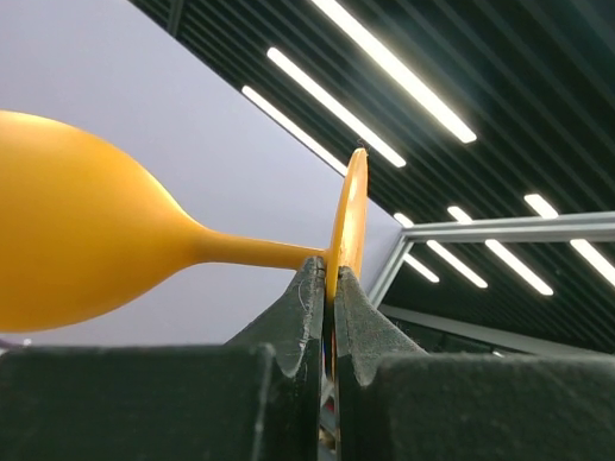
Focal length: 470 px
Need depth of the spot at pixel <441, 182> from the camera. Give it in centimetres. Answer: 333.4 centimetres
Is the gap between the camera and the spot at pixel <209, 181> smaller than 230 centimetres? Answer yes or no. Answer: yes
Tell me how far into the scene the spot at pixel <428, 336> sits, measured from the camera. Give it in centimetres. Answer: 548.3 centimetres
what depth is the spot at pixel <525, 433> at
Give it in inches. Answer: 1.2 inches
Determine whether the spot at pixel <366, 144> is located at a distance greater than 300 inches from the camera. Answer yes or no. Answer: no
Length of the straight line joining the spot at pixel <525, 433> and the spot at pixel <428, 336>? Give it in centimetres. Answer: 577.3 centimetres
